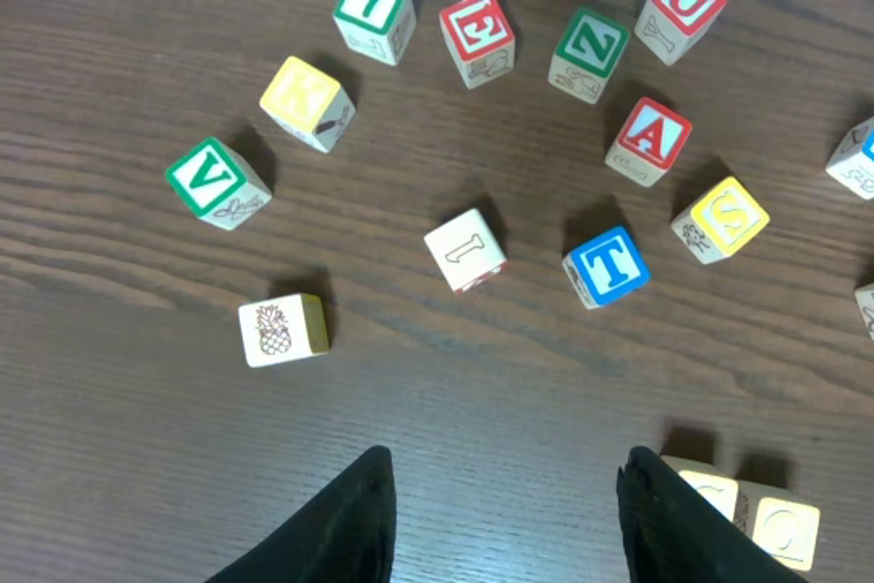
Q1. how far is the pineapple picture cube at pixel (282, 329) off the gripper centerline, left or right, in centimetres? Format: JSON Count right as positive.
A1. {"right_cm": -10.4}

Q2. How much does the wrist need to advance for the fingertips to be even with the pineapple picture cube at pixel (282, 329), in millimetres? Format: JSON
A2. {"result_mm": 143}

